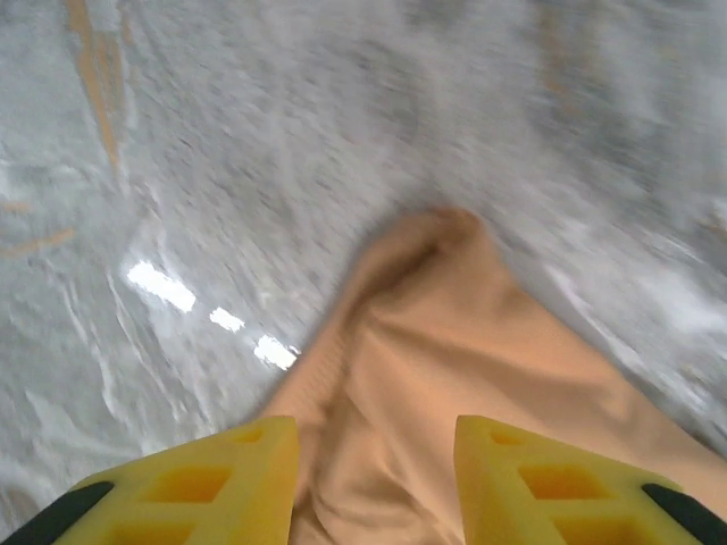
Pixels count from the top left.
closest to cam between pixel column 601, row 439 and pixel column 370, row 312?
pixel column 370, row 312

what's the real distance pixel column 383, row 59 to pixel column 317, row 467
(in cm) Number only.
12.4

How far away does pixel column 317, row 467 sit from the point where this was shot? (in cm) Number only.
14.6

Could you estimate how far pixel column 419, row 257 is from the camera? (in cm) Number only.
12.9

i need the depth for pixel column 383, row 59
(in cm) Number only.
11.1

